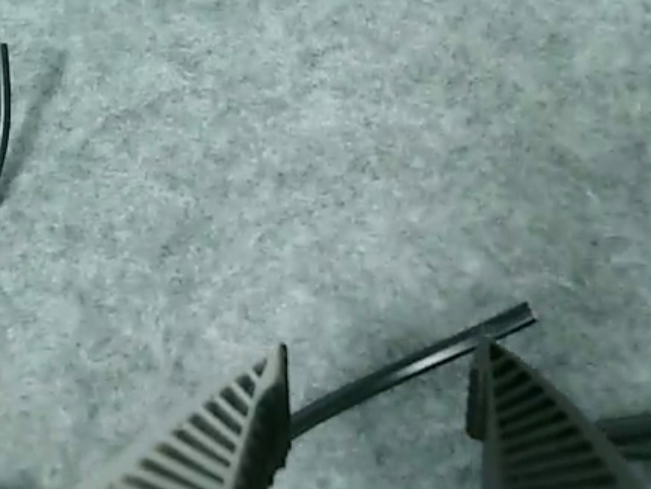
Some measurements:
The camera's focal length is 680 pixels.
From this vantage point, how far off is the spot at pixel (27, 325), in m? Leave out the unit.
0.178
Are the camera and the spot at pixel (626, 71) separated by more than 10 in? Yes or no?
No
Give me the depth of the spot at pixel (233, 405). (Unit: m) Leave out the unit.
0.110
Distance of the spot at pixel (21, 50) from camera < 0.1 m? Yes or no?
No
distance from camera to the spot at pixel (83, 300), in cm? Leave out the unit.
17.9
